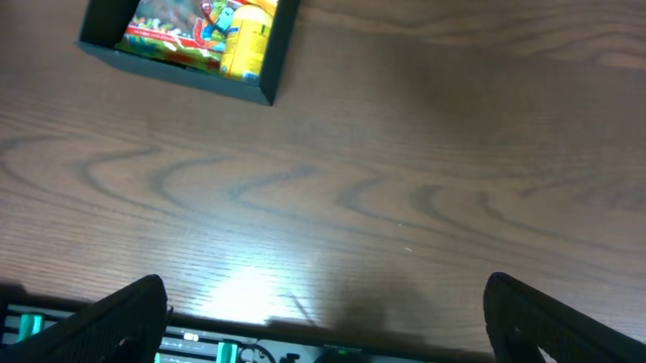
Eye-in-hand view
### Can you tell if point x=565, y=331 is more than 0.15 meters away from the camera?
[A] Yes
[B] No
[B]

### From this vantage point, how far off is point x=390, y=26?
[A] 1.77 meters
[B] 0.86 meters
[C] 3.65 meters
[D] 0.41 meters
[D]

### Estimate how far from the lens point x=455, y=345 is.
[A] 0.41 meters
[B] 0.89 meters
[A]

